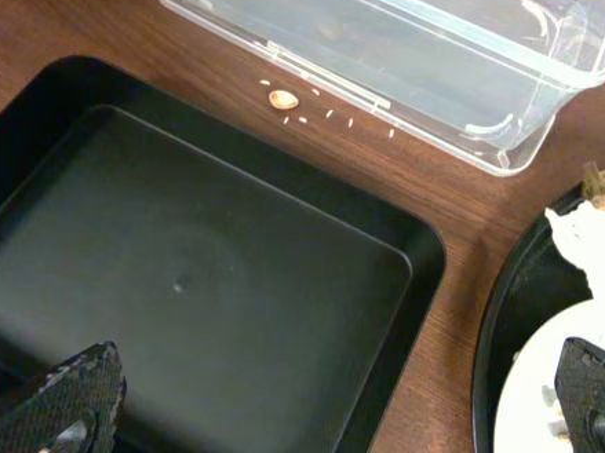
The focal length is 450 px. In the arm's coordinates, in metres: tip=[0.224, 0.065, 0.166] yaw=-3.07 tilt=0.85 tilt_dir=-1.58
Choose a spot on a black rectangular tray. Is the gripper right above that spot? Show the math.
Black rectangular tray: at (120, 225)
Where the gripper would land: (314, 381)
Offset right in the image ≈ -0.125 m
Offset up in the image ≈ 0.090 m
Image right, in the arm's axes = (cos(yaw), sin(yaw)) = (cos(-3.07), sin(-3.07)) = (-0.997, -0.072)
Image up, in the arm's axes = (-sin(yaw), cos(yaw)) = (0.072, -0.997)
Move = offset right * image right + offset up * image up = -0.125 * (-0.997, -0.072) + 0.090 * (0.072, -0.997) = (0.131, -0.081) m
Goal = tip + move = (0.224, 0.065) + (0.131, -0.081) = (0.355, -0.016) m
Distance to move = sqrt(0.131^2 + (-0.081)^2) = 0.154 m
Lined up (within 0.02 m)? 0.154 >= 0.02, so no
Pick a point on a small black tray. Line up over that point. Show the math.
Small black tray: at (540, 287)
Where the gripper would land: (314, 381)
Offset right in the image ≈ 0.145 m
Offset up in the image ≈ 0.059 m
Image right, in the arm's axes = (cos(yaw), sin(yaw)) = (cos(-3.07), sin(-3.07)) = (-0.997, -0.072)
Image up, in the arm's axes = (-sin(yaw), cos(yaw)) = (0.072, -0.997)
Move = offset right * image right + offset up * image up = 0.145 * (-0.997, -0.072) + 0.059 * (0.072, -0.997) = (-0.140, -0.069) m
Goal = tip + move = (0.224, 0.065) + (-0.140, -0.069) = (0.084, -0.004) m
Distance to move = sqrt((-0.140)^2 + (-0.069)^2) = 0.156 m
Lined up to begin with (within 0.02 m)? 0.156 >= 0.02, so no
